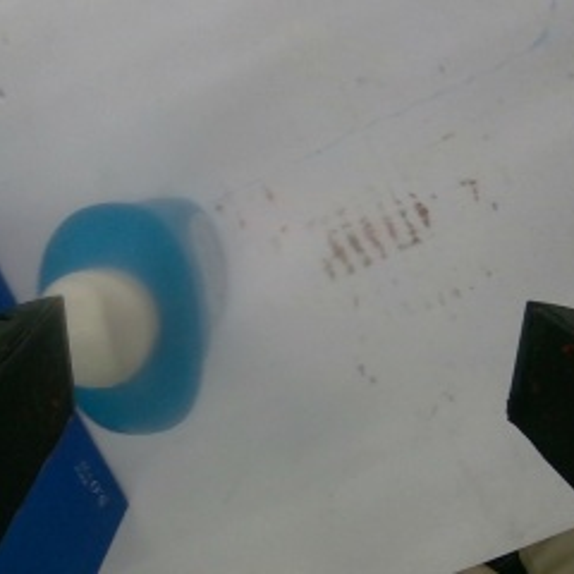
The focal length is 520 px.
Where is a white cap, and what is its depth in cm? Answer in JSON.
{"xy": [111, 316], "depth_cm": 13.2}
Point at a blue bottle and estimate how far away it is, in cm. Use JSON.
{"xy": [132, 266], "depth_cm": 15.4}
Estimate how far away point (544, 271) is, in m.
0.327
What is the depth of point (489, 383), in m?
0.337
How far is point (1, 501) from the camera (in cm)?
7.3
